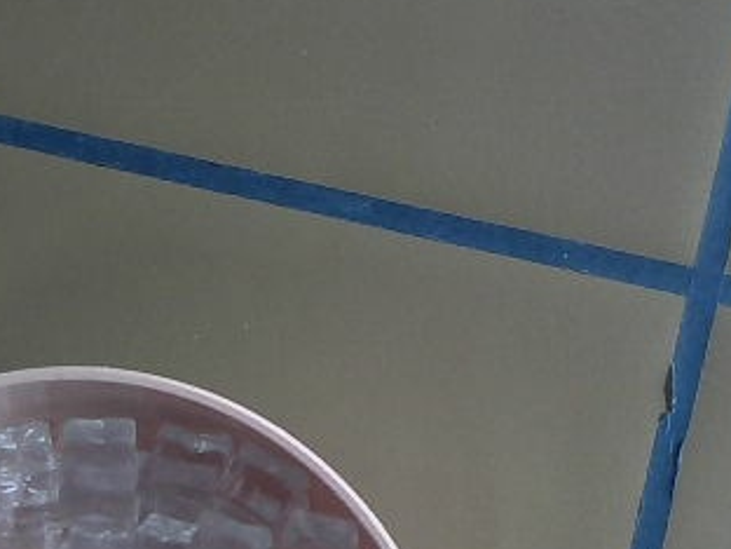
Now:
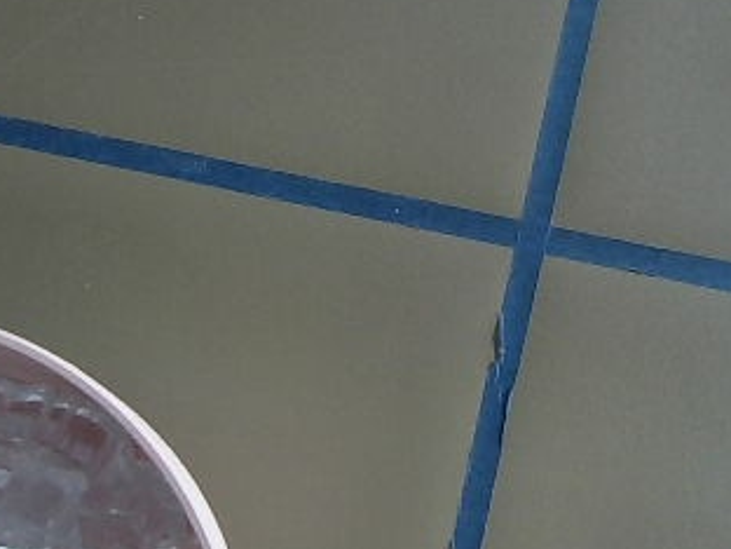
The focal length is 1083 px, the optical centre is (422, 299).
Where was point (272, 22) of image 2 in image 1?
[439, 59]
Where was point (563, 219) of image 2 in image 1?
out of view
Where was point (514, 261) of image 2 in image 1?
[686, 310]
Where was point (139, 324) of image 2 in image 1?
[300, 367]
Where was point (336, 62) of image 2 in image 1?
[504, 101]
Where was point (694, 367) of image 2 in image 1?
out of view
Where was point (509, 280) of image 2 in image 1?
[681, 329]
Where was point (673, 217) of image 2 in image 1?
out of view
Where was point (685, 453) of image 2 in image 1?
out of view
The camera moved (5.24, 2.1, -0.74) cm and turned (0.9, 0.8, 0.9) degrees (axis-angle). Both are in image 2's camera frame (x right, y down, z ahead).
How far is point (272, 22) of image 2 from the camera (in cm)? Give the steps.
In image 1: (439, 59)
Lens distortion: small
With the camera's turn undone = (439, 59) rotated by (-0.9, -0.8, -0.9) degrees = (420, 77)
Disparity in x = 420 − 272 = 148 px
Pixels from centre = 420 − 422 = -2 px
Depth = (focal length × move right − pixels from centre × move ahead) ÷ disparity = (1083 × 5.24 − (-2) × (-0.74)) ÷ 148 = (5674.92 − 1.48) ÷ 148 = 5673.44 ÷ 148 = 38.3 cm
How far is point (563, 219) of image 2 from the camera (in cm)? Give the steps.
In image 1: out of view, so can't triangulate
Estimated depth ≈ 37.3 cm
